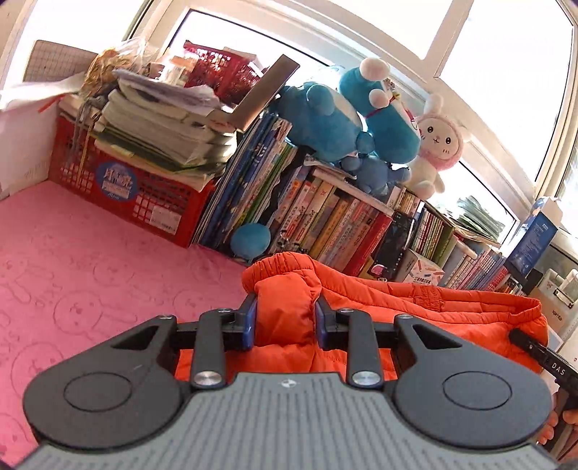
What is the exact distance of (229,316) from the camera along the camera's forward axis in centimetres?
10.5

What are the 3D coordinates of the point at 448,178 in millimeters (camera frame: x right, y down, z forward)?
(493, -172, 714)

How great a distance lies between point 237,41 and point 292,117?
1.075 feet

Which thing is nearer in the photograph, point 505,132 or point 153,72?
point 153,72

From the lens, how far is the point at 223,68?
1.336 feet

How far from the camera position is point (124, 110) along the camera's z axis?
0.364 m

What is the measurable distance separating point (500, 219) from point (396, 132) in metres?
0.551

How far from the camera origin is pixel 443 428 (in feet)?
0.121

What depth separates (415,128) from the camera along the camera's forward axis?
1.585ft

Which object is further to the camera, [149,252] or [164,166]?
[149,252]

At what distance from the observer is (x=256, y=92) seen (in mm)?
415

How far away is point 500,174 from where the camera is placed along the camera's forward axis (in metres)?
0.696

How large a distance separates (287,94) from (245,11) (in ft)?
1.047

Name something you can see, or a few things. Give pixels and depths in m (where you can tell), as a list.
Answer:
- pink mat [90, 271]: 0.303 m
- orange padded garment [397, 300]

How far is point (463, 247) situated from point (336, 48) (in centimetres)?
61.9

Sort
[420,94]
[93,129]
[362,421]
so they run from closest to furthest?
[362,421], [93,129], [420,94]

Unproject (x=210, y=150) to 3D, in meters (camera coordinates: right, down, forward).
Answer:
(-0.140, -0.150, 0.455)

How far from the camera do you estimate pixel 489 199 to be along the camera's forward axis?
0.760m
